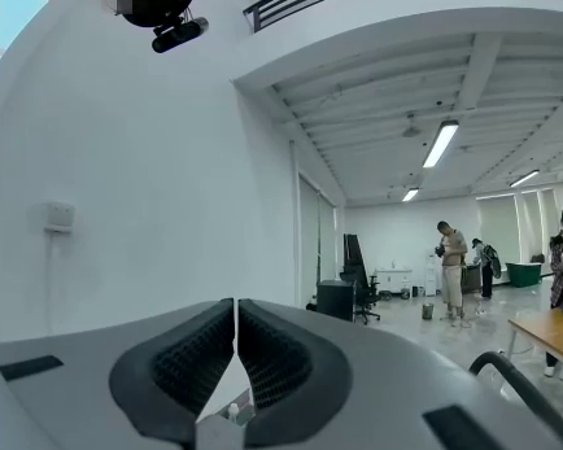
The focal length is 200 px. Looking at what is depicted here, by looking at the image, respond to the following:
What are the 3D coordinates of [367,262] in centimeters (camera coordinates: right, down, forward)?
(233.7, 102.3, 528.0)

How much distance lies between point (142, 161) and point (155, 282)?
500mm

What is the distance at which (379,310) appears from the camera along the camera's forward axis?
4349 millimetres

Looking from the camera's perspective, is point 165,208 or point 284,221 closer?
point 165,208

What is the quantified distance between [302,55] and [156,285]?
5.046 ft

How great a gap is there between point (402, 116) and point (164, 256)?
8.793 feet

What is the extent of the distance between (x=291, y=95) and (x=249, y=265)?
162.0 cm

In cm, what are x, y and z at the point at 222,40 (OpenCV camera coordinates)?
(-38.2, -142.3, 107.6)

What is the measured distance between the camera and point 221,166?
1066 mm

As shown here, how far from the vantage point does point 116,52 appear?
0.43 meters

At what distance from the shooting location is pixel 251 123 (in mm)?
1394

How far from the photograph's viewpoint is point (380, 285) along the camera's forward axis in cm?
515.1

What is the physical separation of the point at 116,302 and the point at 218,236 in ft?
2.00

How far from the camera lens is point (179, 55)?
73.5 cm

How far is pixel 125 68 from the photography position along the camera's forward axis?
485 mm

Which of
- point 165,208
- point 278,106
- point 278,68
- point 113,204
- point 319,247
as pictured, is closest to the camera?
point 113,204

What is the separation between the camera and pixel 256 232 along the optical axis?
4.613 feet

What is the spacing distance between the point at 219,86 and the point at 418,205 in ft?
18.43

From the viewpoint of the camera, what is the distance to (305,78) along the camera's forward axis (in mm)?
1496

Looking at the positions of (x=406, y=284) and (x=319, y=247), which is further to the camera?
(x=406, y=284)

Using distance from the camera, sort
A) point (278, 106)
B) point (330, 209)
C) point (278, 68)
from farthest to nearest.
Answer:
1. point (330, 209)
2. point (278, 106)
3. point (278, 68)

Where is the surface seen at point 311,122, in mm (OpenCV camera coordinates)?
(402, -1203, 2172)

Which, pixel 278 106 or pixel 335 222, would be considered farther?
pixel 335 222
